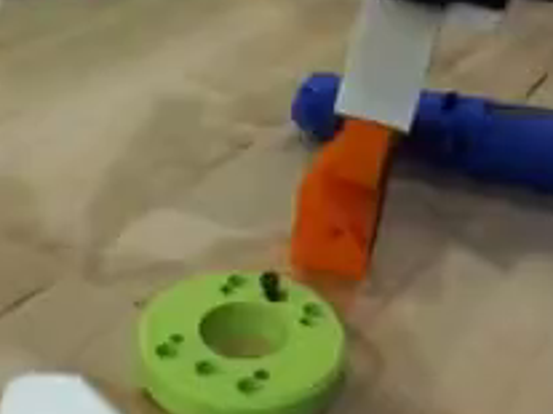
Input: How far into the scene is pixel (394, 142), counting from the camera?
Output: 44.2 cm.
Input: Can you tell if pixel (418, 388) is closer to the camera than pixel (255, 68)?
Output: Yes.
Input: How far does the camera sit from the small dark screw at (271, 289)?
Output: 42.0 cm.
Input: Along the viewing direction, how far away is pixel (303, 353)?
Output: 39.4 cm.
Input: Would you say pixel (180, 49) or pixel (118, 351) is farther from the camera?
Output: Pixel (180, 49).
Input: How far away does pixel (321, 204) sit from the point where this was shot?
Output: 45.6 cm.
